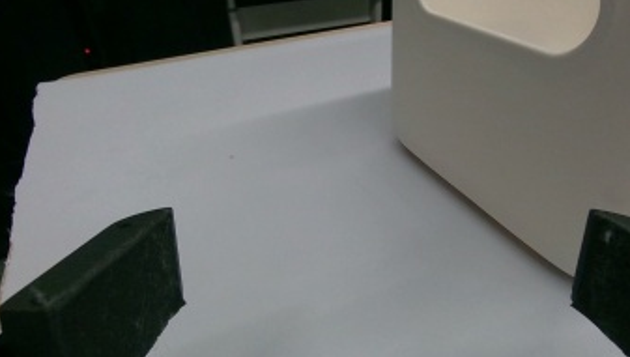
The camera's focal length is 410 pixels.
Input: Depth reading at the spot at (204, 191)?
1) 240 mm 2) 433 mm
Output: 1
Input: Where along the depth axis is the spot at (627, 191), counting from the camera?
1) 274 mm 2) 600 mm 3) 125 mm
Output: 3
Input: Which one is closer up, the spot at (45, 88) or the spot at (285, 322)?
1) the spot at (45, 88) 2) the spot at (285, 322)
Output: 2
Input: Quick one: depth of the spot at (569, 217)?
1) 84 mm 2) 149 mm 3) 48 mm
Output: 2
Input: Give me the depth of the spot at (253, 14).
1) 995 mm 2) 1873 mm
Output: 2
